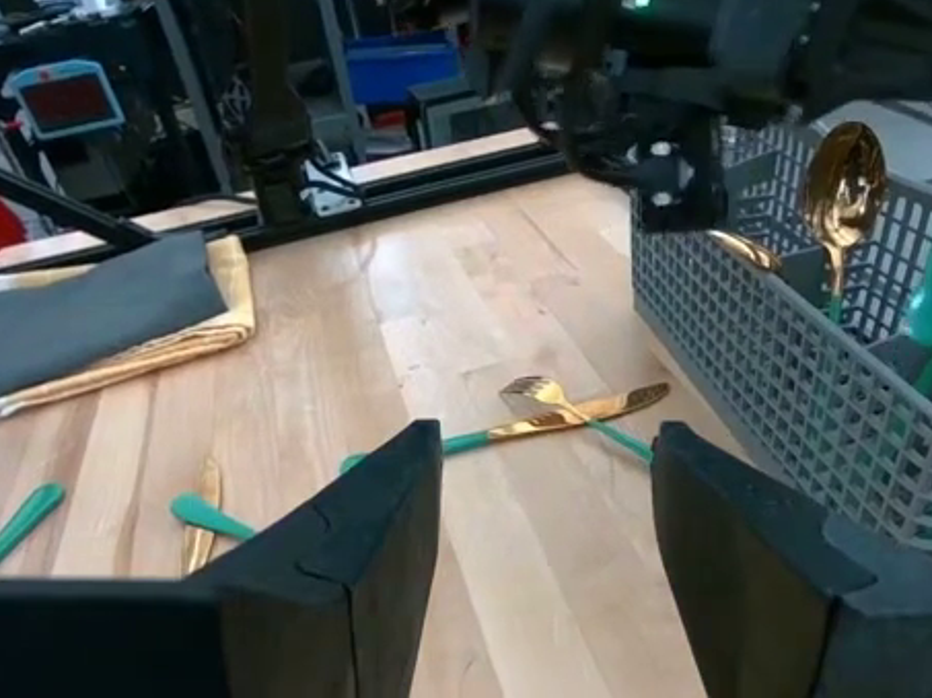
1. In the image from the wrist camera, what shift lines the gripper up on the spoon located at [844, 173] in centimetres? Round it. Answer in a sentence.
In the wrist camera view, aligning the jaws with the spoon located at [844, 173] takes a move of 18 centimeters to the right and 1 centimeter up.
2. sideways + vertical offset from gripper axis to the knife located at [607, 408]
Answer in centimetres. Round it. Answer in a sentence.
The alignment correction needed for the knife located at [607, 408] in the gripper's own frame is 7 centimeters to the right and 15 centimeters down.
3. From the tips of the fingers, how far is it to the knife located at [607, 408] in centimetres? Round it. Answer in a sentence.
The distance separating the knife located at [607, 408] from the fingertips is 35 centimeters.
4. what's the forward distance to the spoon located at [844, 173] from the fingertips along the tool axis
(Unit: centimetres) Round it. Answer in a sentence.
In the pointing direction, the distance still to close between the jaws and the spoon located at [844, 173] is 26 centimeters.
